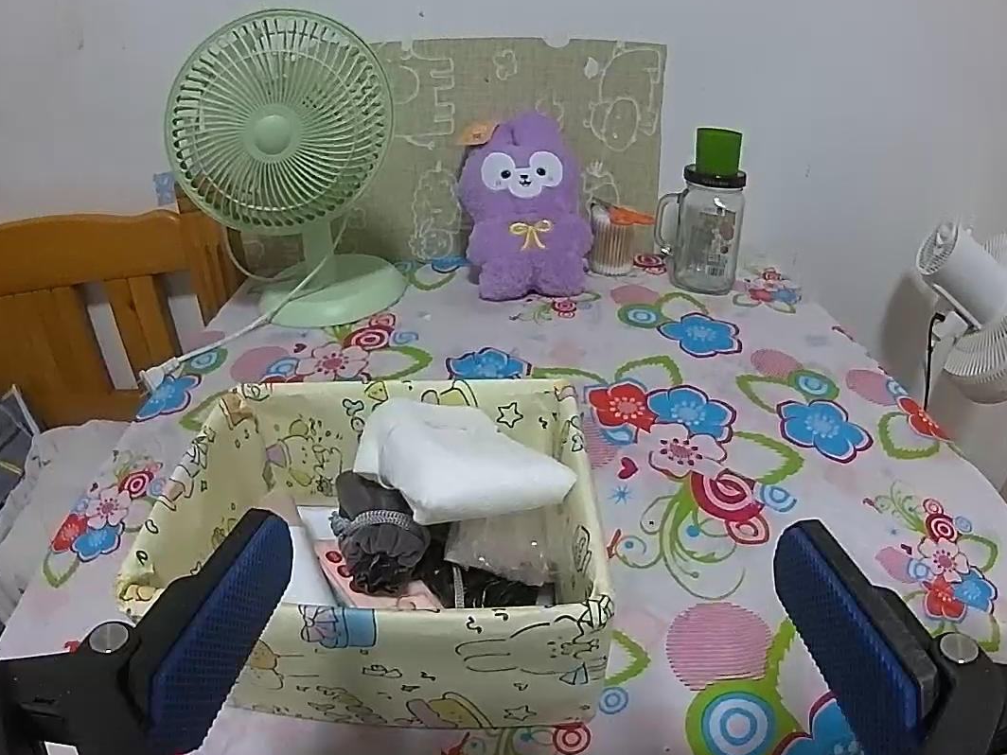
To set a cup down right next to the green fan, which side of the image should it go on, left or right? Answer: Left
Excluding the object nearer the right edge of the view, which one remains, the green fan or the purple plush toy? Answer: The green fan
